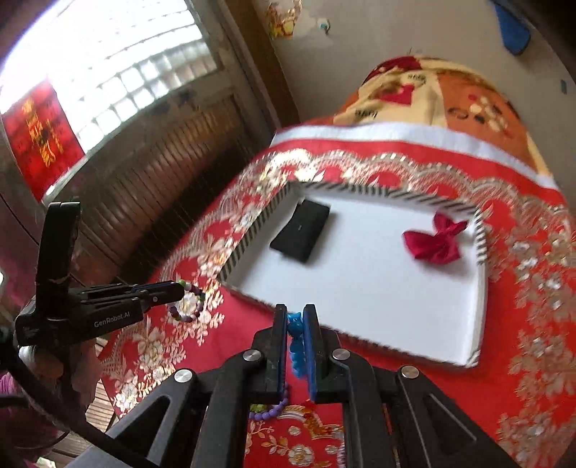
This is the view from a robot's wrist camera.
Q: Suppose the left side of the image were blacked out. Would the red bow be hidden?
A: No.
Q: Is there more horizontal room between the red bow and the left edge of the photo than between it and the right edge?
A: Yes.
